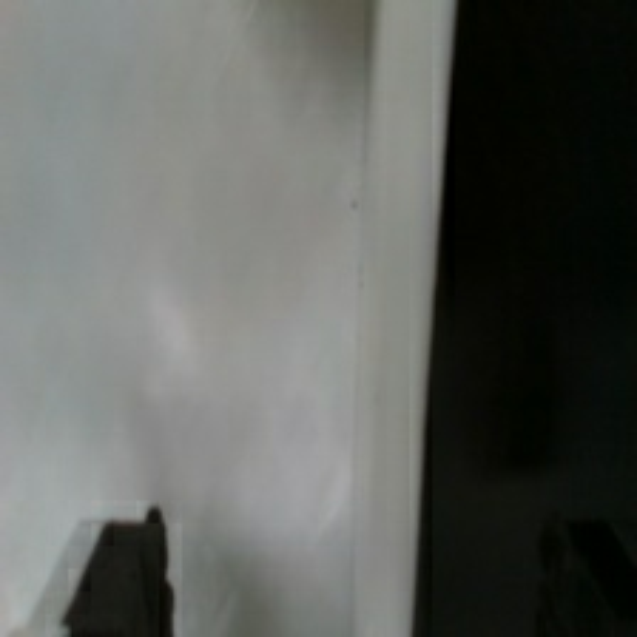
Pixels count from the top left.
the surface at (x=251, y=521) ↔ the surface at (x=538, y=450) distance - 0.059 meters
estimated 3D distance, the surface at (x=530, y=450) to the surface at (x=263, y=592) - 0.058 meters
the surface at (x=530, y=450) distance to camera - 0.092 meters
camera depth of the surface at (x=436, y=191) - 0.081 meters
